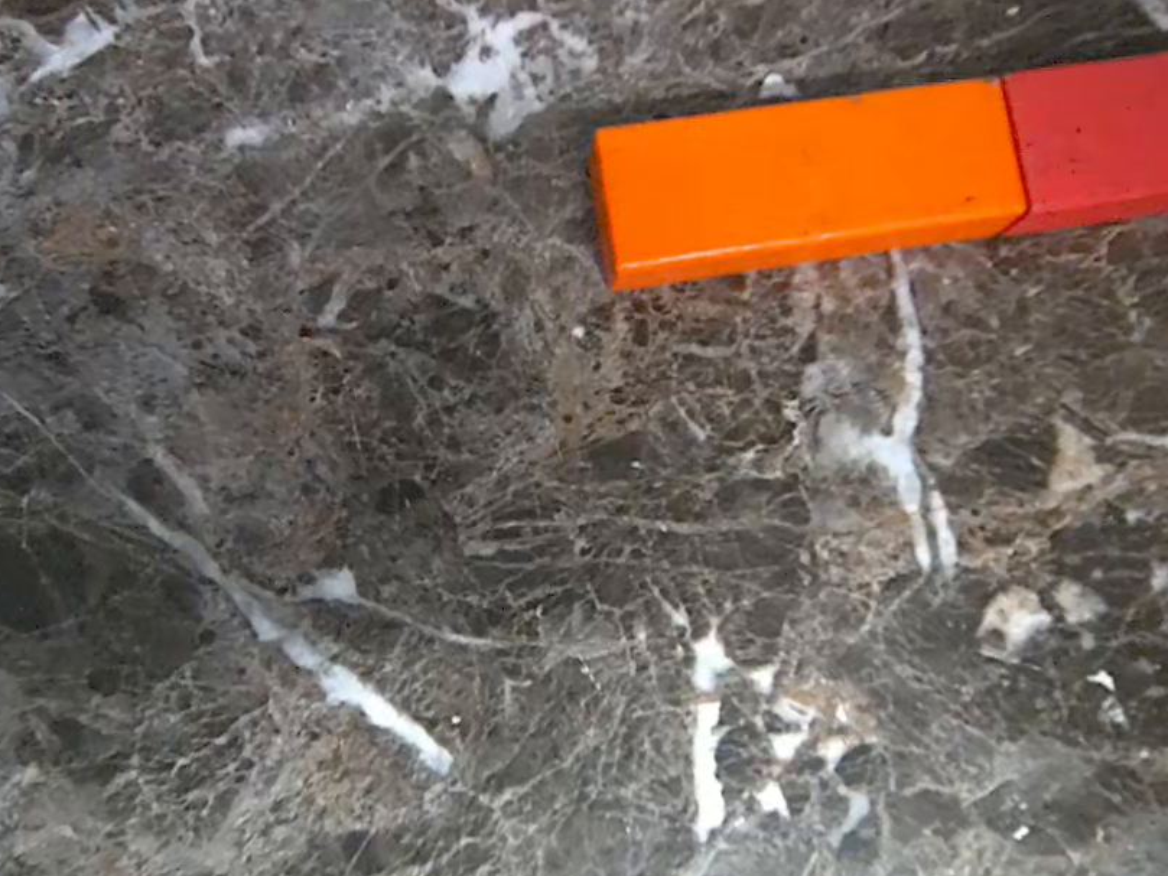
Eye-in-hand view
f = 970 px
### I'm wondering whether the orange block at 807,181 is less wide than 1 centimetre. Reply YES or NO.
NO.

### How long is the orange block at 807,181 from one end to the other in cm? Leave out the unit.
9.0

